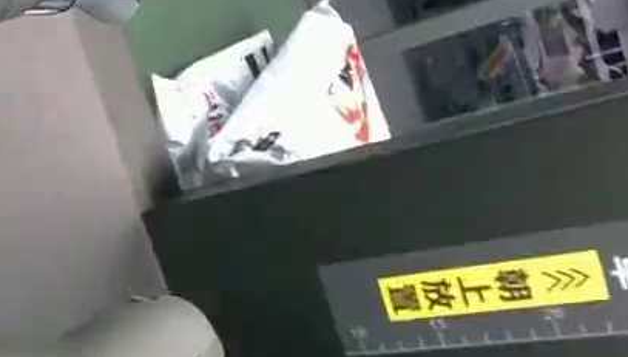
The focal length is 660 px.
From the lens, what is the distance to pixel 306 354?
13.54 inches

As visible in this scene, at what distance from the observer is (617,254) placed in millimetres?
283

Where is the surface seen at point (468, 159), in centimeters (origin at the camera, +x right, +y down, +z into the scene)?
(6.4, -0.8, 29.2)

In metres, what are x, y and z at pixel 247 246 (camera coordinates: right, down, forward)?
(-0.035, 0.035, 0.340)

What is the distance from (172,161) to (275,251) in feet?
0.346

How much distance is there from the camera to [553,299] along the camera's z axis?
29.5 cm

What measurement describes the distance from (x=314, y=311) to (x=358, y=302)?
25mm

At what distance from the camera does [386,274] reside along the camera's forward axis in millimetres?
317

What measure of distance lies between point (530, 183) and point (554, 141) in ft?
0.064

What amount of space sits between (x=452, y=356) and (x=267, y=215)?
0.107 meters

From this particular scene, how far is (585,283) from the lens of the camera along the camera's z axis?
0.289 m

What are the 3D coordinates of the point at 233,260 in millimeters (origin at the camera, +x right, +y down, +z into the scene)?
(-43, 43, 345)

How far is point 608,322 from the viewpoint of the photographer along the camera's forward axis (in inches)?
11.45

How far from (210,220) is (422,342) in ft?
0.390

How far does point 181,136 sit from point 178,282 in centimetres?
9.5

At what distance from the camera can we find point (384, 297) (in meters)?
0.321

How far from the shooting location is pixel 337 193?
0.316m

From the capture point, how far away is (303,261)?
1.085ft
